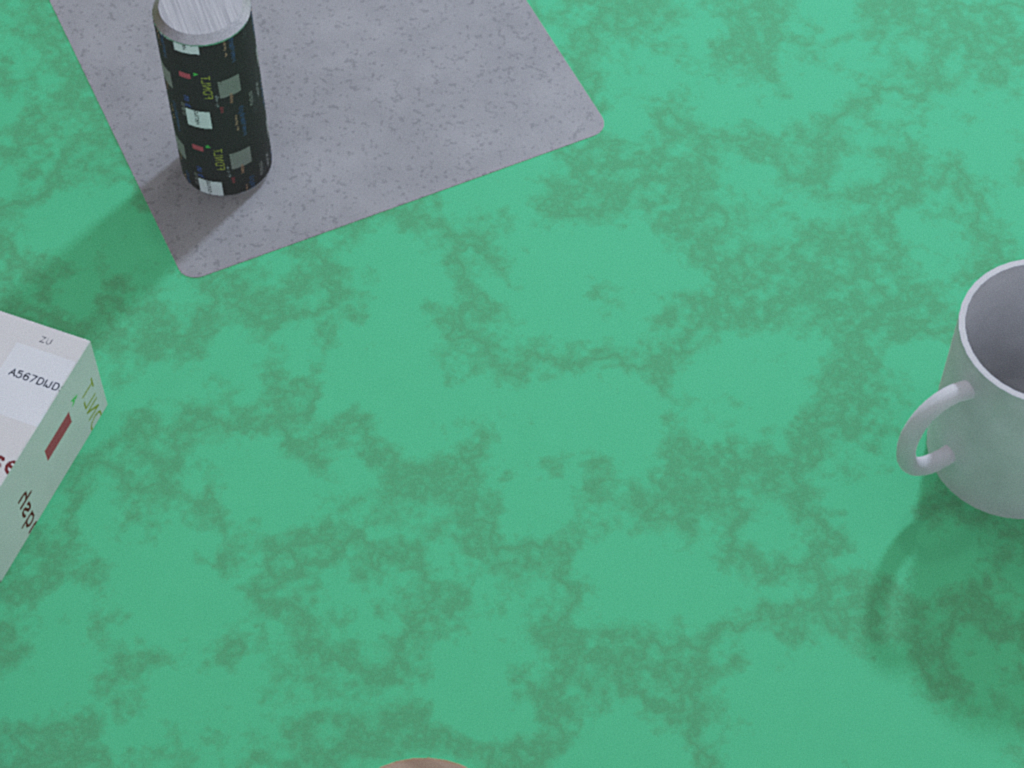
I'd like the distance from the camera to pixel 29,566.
45.0 inches
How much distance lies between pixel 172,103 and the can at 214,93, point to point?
1.4 inches
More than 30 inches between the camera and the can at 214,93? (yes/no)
yes
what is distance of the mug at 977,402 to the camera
43.3 inches
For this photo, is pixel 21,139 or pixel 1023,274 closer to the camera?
pixel 1023,274
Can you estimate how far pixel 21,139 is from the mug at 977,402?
22.9 inches
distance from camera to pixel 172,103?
48.4 inches
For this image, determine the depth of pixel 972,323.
45.0 inches
